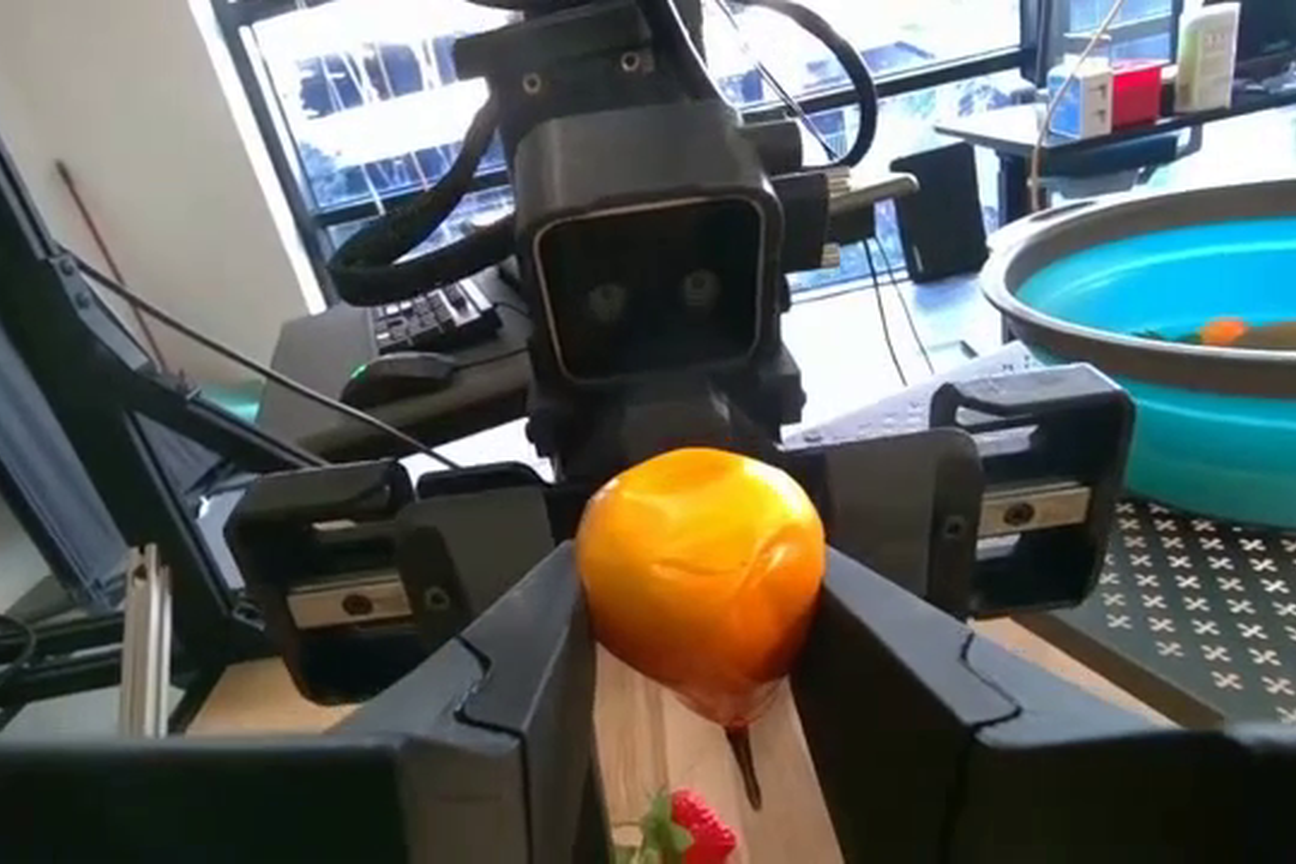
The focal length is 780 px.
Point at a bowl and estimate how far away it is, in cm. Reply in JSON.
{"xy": [1107, 272], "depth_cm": 35.2}
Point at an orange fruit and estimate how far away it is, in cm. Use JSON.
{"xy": [702, 543], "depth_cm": 8.4}
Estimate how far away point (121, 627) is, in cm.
60.6
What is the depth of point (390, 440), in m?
0.742
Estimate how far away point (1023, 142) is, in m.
2.028
